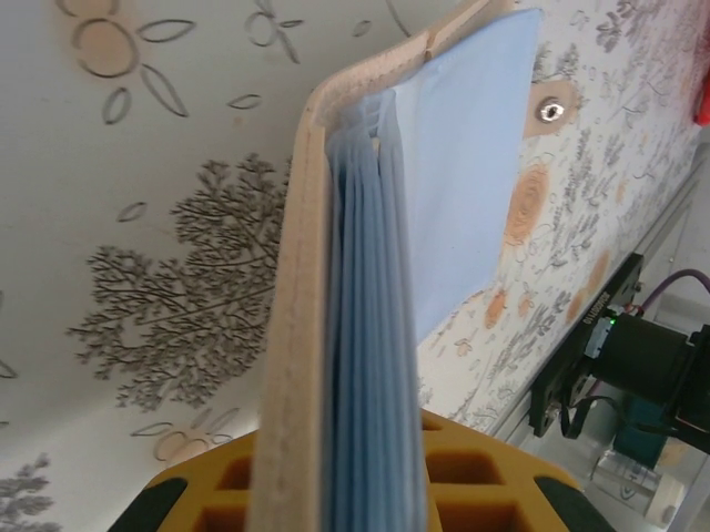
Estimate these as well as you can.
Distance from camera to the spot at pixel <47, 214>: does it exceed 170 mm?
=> No
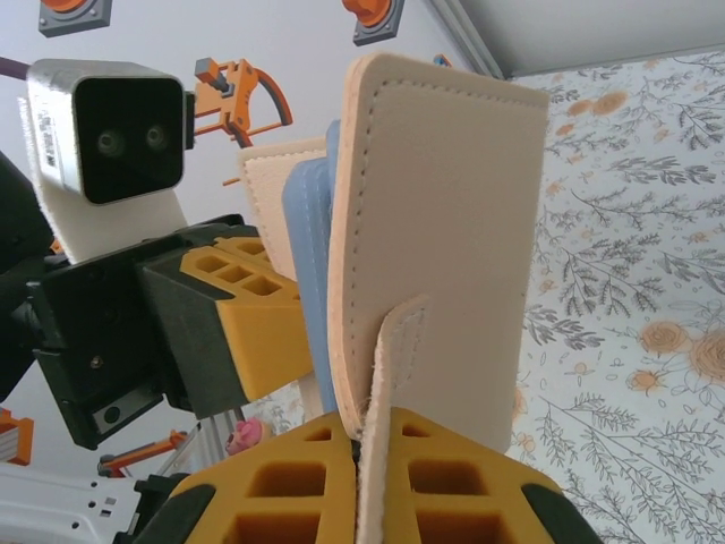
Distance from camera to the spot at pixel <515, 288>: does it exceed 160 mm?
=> No
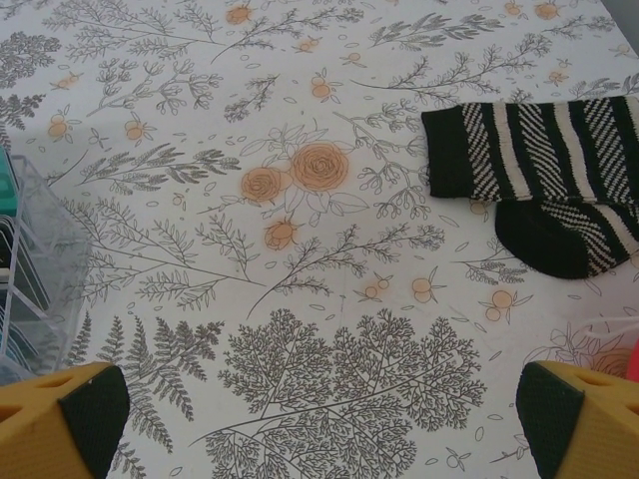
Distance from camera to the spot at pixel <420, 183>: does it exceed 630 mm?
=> No
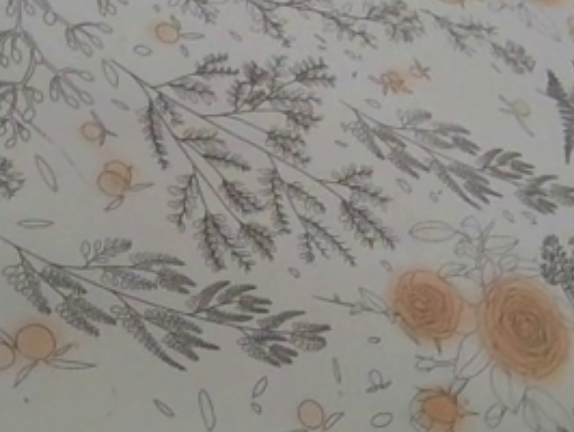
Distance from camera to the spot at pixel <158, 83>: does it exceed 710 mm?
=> No
